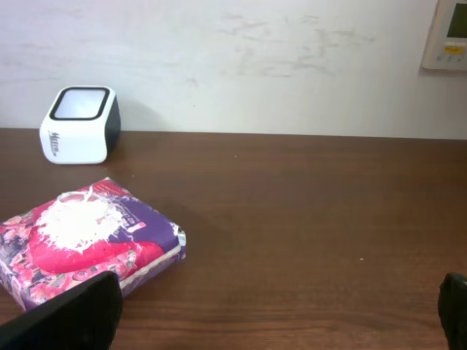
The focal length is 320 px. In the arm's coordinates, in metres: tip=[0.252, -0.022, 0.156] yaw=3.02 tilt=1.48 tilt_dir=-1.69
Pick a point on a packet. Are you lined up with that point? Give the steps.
Packet: pixel (79, 241)
Where the gripper would land, going straight down: below the picture
Error right in the picture ≈ -0.158 m
Error up in the picture ≈ 0.130 m
Picture right, in the arm's axes = (cos(yaw), sin(yaw)) = (cos(3.02), sin(3.02)) = (-0.993, 0.121)
Picture up, in the arm's axes = (-sin(yaw), cos(yaw)) = (-0.121, -0.993)
Move = error right · picture right + error up · picture up = -0.158 · (-0.993, 0.121) + 0.130 · (-0.121, -0.993) = (0.141, -0.148) m
New position = tip + move = (0.252, -0.022) + (0.141, -0.148) = (0.393, -0.170) m
Length of the move = √(0.141² + (-0.148)²) = 0.204 m
Lined up (within 0.02 m)? 0.204 ≥ 0.02, so no
